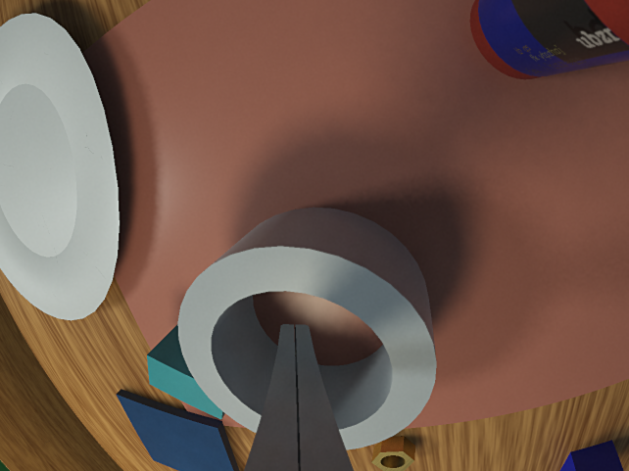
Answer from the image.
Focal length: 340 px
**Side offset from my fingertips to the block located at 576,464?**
It comes to 21.7 cm right.

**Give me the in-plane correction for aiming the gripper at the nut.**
Approximately 6.9 cm right and 10.7 cm down.

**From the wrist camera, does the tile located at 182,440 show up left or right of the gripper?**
It's left for the tile located at 182,440.

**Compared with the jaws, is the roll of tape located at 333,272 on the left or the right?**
From what I can see, right.

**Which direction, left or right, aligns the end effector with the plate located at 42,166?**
My answer: left.

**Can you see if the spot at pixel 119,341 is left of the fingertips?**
yes

